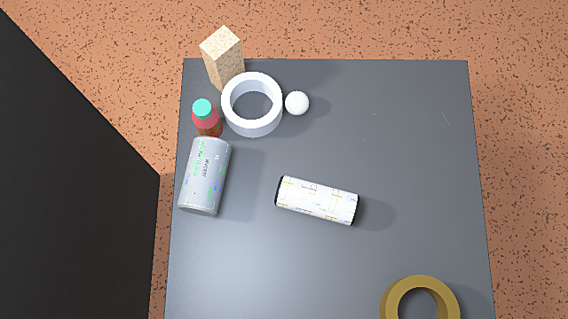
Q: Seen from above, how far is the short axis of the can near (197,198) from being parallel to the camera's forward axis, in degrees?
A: 79
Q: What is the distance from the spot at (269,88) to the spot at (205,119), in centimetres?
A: 13.2
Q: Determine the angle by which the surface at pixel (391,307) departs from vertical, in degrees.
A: 90
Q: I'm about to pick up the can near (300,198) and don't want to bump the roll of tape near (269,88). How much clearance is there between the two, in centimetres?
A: 8.8
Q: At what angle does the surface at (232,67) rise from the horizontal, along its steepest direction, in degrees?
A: 90
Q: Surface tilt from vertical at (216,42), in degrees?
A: 90
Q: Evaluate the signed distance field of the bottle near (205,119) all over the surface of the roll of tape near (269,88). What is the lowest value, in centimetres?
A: 0.9
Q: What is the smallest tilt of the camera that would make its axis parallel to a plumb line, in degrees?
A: 17
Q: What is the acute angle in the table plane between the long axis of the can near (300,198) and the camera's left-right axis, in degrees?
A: 15
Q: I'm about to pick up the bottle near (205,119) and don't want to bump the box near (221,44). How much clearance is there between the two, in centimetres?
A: 4.6
